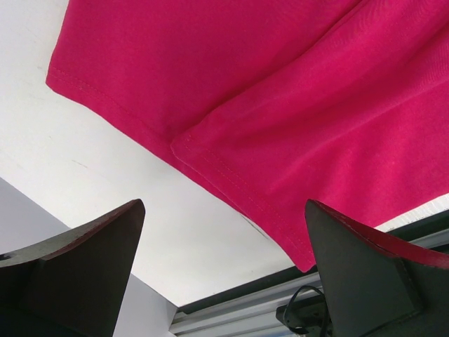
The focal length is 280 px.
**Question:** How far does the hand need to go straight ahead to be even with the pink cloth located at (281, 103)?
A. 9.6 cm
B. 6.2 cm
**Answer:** B.

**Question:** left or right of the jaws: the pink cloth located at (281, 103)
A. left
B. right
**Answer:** B.

